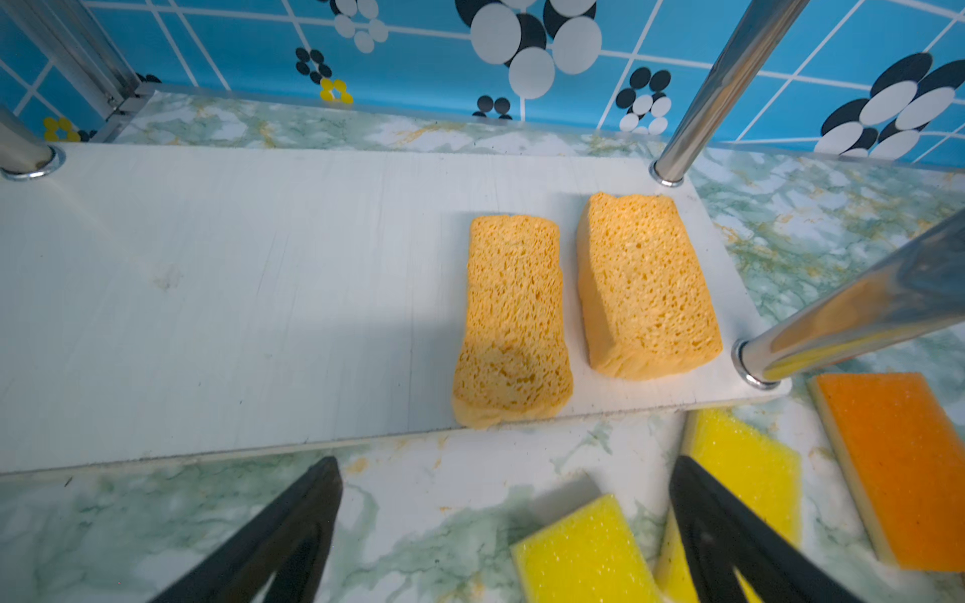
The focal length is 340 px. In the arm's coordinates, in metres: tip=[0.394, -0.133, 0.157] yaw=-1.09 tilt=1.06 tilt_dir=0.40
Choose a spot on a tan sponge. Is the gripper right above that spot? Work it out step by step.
Tan sponge: at (514, 378)
Going straight down, the gripper lands at: (471, 500)
Gap right in the image ≈ 0.013 m
Gap up in the image ≈ 0.043 m
Image right, in the arm's axes = (cos(yaw), sin(yaw)) = (cos(-1.09), sin(-1.09)) = (0.462, -0.887)
Image up, in the arm's axes = (-sin(yaw), cos(yaw)) = (0.887, 0.462)
Move = gap right * image right + gap up * image up = 0.013 * (0.462, -0.887) + 0.043 * (0.887, 0.462) = (0.044, 0.008) m
Target = tip + move = (0.394, -0.133) + (0.044, 0.008) = (0.438, -0.125) m
Distance to move = sqrt(0.044^2 + 0.008^2) = 0.045 m
Lined up (within 0.02 m)? 0.045 >= 0.02, so no
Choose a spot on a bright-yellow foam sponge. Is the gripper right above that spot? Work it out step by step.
Bright-yellow foam sponge: at (581, 562)
Going straight down, the gripper lands at: (471, 500)
Gap right in the image ≈ 0.061 m
Gap up in the image ≈ -0.030 m
Image right, in the arm's axes = (cos(yaw), sin(yaw)) = (cos(-1.09), sin(-1.09)) = (0.462, -0.887)
Image up, in the arm's axes = (-sin(yaw), cos(yaw)) = (0.887, 0.462)
Move = gap right * image right + gap up * image up = 0.061 * (0.462, -0.887) + (-0.030) * (0.887, 0.462) = (0.002, -0.068) m
Target = tip + move = (0.394, -0.133) + (0.002, -0.068) = (0.396, -0.201) m
Distance to move = sqrt(0.002^2 + (-0.068)^2) = 0.068 m
Lined up (within 0.02 m)? 0.068 >= 0.02, so no
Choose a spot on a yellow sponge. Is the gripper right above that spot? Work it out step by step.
Yellow sponge: at (752, 463)
Going straight down, the gripper lands at: (471, 500)
Gap right in the image ≈ 0.185 m
Gap up in the image ≈ 0.017 m
Image right, in the arm's axes = (cos(yaw), sin(yaw)) = (cos(-1.09), sin(-1.09)) = (0.462, -0.887)
Image up, in the arm's axes = (-sin(yaw), cos(yaw)) = (0.887, 0.462)
Move = gap right * image right + gap up * image up = 0.185 * (0.462, -0.887) + 0.017 * (0.887, 0.462) = (0.101, -0.156) m
Target = tip + move = (0.394, -0.133) + (0.101, -0.156) = (0.495, -0.289) m
Distance to move = sqrt(0.101^2 + (-0.156)^2) = 0.186 m
Lined up (within 0.02 m)? 0.186 >= 0.02, so no
